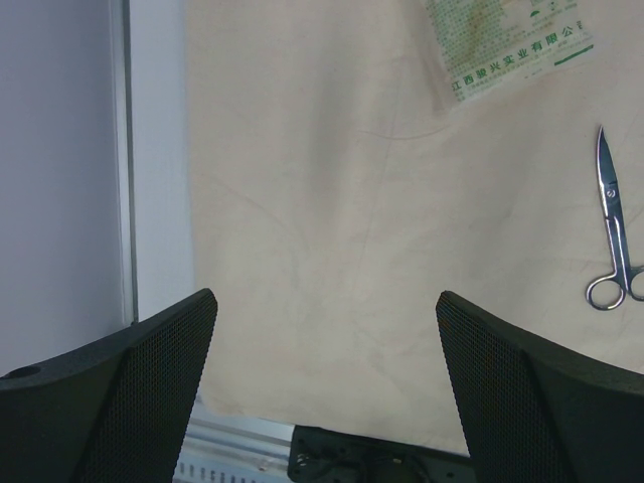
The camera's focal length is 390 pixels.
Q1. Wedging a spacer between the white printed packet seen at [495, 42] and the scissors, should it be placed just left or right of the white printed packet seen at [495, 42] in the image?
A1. right

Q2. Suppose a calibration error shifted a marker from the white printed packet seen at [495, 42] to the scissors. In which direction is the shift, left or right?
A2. right

